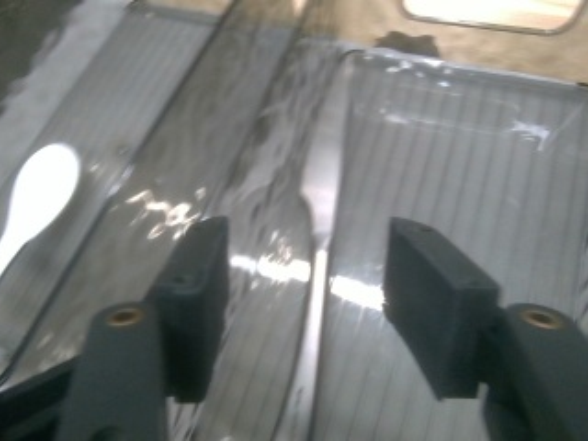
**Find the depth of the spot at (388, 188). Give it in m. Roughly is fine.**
approx. 0.23 m

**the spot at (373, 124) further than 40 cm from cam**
nope

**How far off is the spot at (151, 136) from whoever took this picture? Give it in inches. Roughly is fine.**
approx. 7 in

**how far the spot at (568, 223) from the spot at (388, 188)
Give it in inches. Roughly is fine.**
approx. 3 in

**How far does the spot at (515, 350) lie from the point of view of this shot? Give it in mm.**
approx. 64 mm

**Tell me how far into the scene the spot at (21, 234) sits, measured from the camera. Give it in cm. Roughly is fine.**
approx. 22 cm

